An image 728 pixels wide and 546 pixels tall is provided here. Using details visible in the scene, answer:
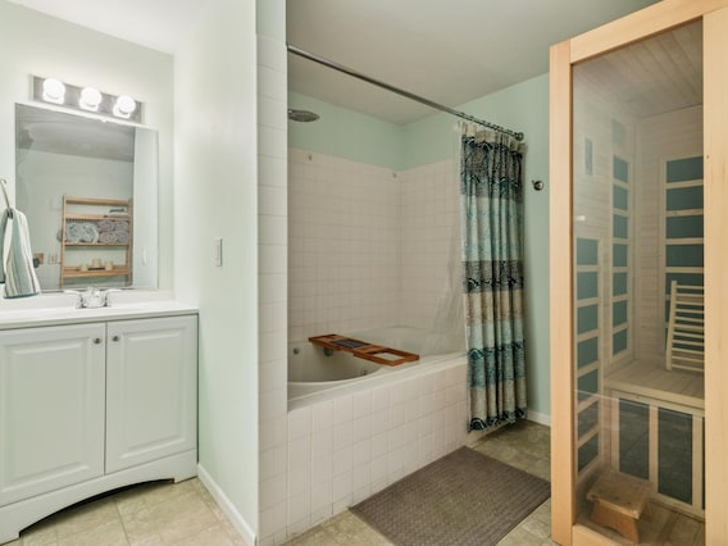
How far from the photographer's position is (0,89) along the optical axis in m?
2.04

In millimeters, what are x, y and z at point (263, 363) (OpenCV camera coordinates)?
(-417, 375, 1586)

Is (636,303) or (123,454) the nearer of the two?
(636,303)

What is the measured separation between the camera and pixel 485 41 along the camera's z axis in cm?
233

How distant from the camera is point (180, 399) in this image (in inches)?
82.3

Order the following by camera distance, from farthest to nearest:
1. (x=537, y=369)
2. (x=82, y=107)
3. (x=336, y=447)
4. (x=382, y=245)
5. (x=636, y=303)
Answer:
(x=382, y=245) > (x=537, y=369) > (x=82, y=107) > (x=336, y=447) > (x=636, y=303)

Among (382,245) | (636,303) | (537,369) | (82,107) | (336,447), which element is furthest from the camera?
(382,245)

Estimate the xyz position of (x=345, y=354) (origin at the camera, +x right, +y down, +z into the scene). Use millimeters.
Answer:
(-144, 631, 2965)

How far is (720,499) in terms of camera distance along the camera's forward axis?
123 cm

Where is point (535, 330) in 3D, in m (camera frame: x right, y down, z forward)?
(1.26, 0.42, 2.82)

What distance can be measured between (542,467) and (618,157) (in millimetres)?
1721

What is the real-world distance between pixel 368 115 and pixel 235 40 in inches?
73.5

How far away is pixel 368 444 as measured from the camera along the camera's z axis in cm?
192

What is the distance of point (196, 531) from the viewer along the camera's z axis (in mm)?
1701

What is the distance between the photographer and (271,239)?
160cm

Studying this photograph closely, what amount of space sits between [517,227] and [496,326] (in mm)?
760

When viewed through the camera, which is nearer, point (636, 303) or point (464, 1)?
point (636, 303)

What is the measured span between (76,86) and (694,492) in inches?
137

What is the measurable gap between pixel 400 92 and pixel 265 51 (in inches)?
40.5

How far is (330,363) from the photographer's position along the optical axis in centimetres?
303

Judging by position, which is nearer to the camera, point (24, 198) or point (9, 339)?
point (9, 339)

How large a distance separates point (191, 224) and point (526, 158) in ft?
7.74

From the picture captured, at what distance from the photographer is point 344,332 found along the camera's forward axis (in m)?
3.30
